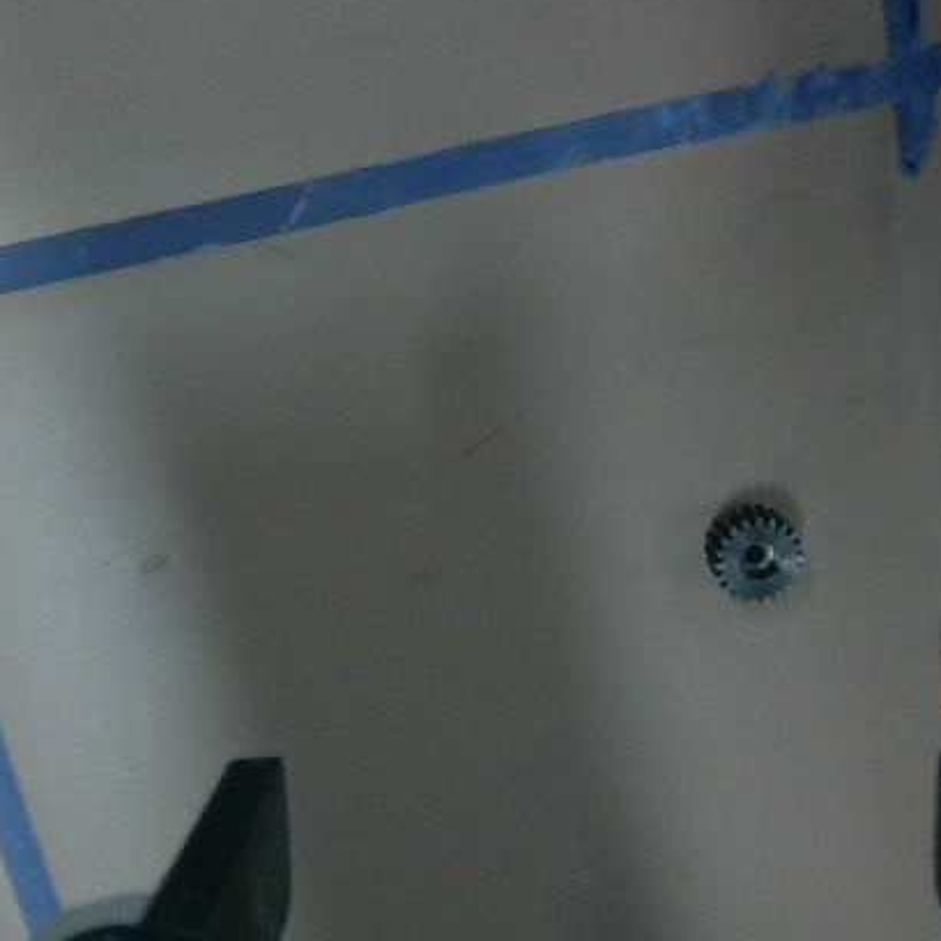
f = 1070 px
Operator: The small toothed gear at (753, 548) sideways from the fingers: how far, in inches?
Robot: right: 1.7
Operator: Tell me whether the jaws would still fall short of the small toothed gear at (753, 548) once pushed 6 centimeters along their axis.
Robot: yes
